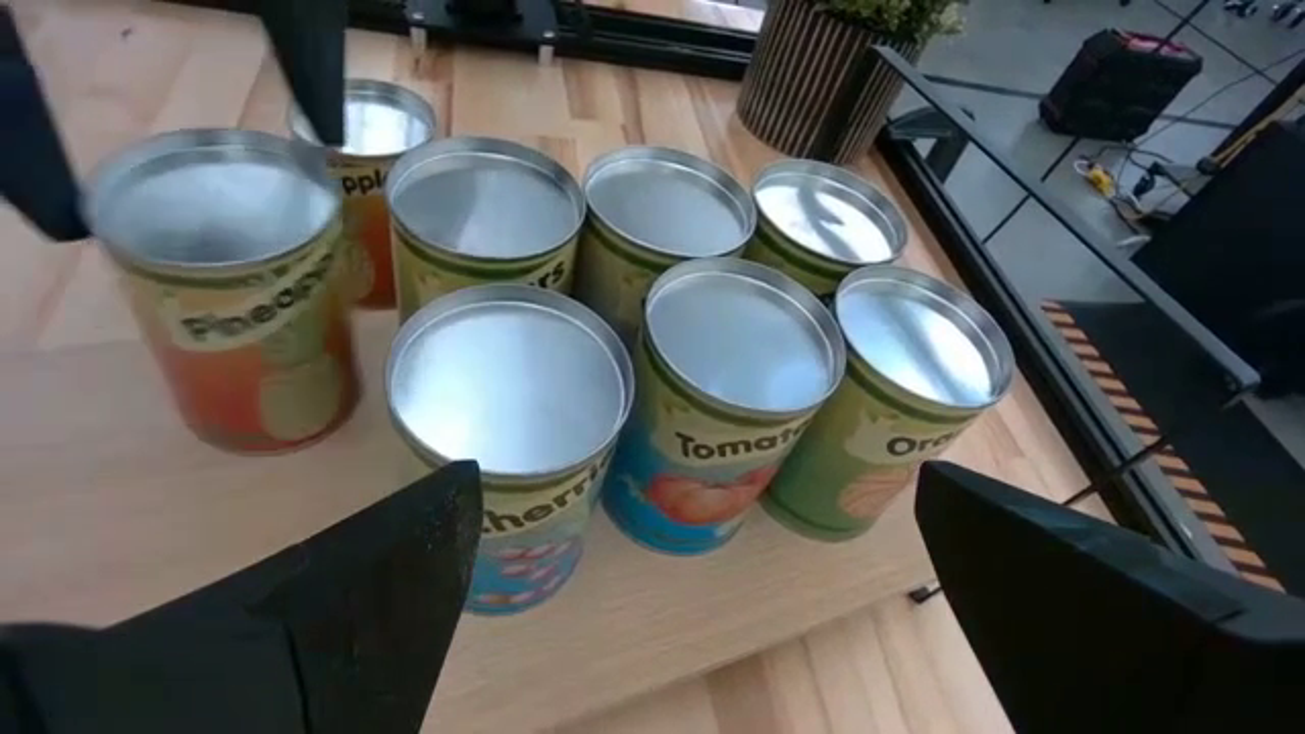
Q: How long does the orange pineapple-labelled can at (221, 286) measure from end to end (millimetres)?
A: about 118 mm
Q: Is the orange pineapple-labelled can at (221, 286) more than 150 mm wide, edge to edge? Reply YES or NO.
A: NO
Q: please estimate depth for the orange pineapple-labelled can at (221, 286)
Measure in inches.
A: about 7.7 in
